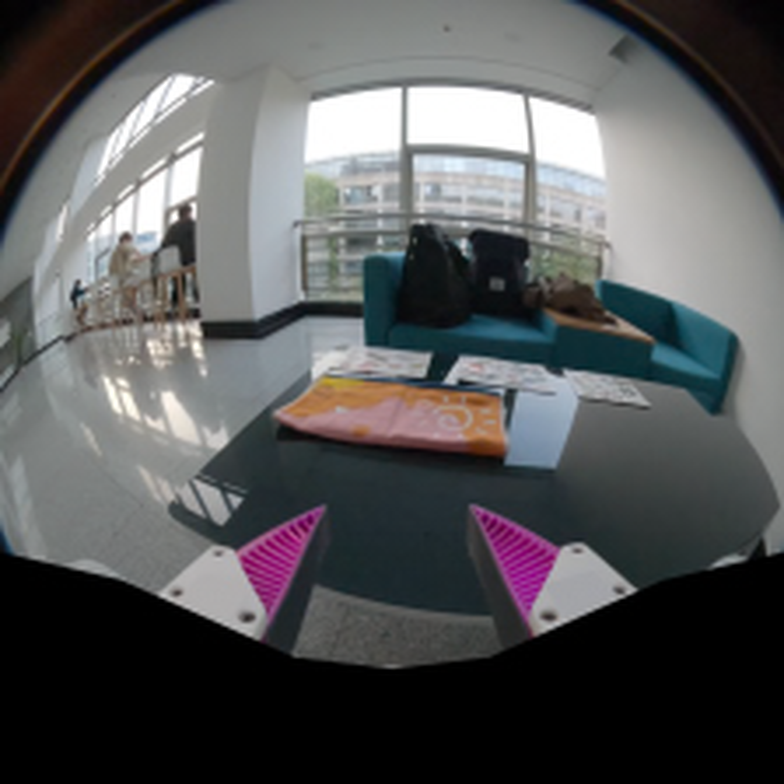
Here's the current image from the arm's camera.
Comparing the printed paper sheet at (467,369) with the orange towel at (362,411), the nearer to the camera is the orange towel.
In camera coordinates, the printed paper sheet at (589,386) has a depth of 0.589 meters.
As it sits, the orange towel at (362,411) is 0.019 meters tall.
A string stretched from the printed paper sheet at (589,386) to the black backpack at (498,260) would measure 0.943 meters.
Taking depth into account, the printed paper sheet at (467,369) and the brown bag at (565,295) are 0.670 meters apart.
